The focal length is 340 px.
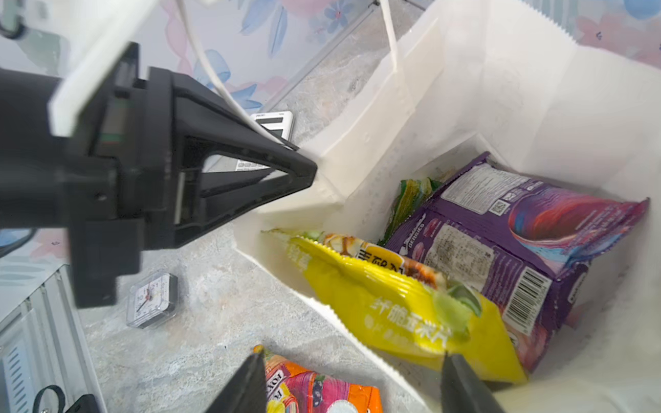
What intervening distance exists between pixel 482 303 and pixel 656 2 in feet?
1.248

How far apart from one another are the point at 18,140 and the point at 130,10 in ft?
0.194

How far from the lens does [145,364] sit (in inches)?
19.34

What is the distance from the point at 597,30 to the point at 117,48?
0.494 metres

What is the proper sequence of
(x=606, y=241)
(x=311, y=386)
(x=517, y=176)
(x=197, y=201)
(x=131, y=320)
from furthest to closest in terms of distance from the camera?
(x=131, y=320) > (x=311, y=386) > (x=517, y=176) > (x=606, y=241) > (x=197, y=201)

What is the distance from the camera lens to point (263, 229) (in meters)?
0.197

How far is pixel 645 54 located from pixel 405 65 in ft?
1.193

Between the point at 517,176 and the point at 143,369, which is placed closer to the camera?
the point at 517,176

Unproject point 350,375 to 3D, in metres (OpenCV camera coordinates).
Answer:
(0.023, 0.174, 0.395)

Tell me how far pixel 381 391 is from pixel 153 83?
0.353 meters

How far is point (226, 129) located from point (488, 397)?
0.131 m

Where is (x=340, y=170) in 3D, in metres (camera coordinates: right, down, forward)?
(0.006, -0.021, 0.207)

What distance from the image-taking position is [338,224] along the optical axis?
0.795ft

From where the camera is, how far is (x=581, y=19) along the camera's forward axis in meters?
0.383

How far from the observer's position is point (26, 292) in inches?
23.92

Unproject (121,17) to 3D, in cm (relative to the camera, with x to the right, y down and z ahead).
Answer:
(-6.4, -5.5, 10.7)

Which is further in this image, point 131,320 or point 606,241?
point 131,320

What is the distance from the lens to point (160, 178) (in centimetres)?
11.7

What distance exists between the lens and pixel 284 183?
189 mm

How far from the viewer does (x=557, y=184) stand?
261mm

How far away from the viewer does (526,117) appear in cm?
22.5

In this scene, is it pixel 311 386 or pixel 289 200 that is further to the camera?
pixel 311 386

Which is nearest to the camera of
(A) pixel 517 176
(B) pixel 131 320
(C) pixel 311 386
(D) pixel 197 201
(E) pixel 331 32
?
(D) pixel 197 201
